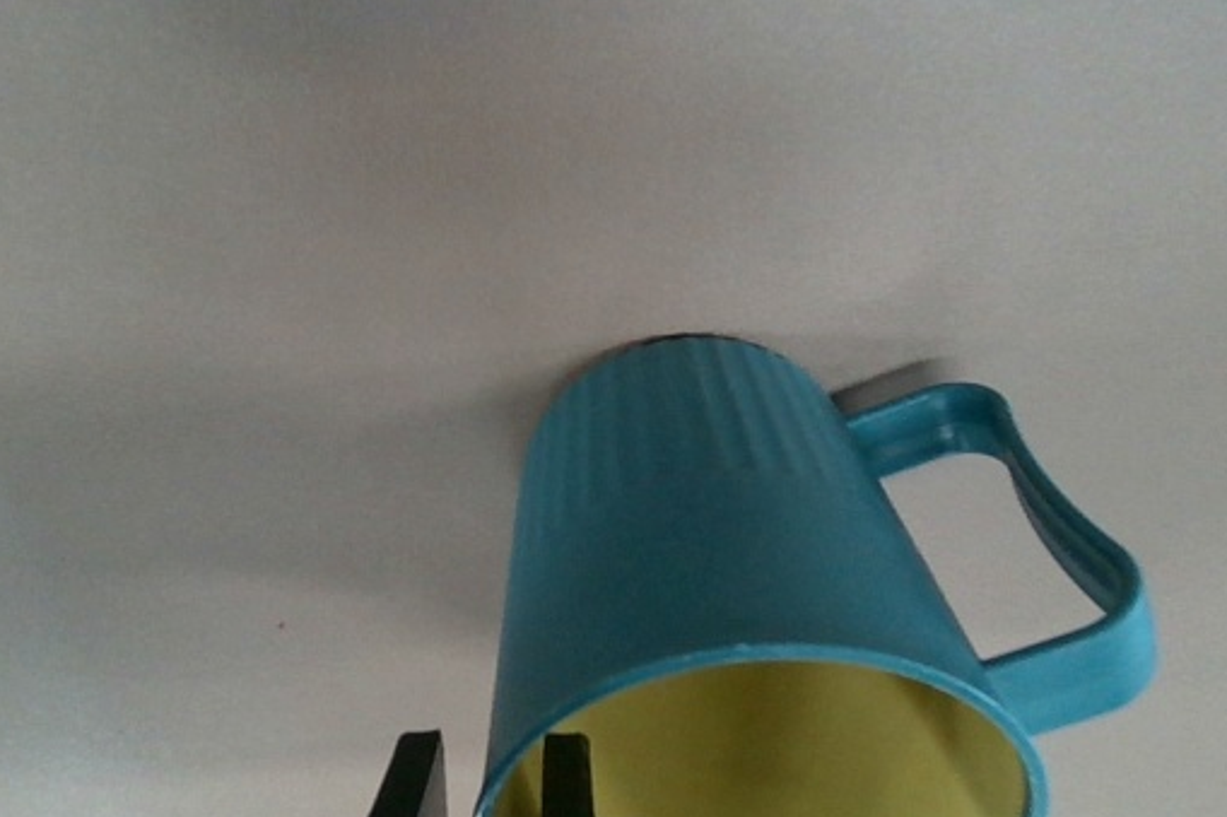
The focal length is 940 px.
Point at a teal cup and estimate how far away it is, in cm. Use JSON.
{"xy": [729, 610], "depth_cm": 11.7}
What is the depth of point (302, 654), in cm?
24.6
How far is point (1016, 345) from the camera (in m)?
0.195
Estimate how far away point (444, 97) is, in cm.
17.1
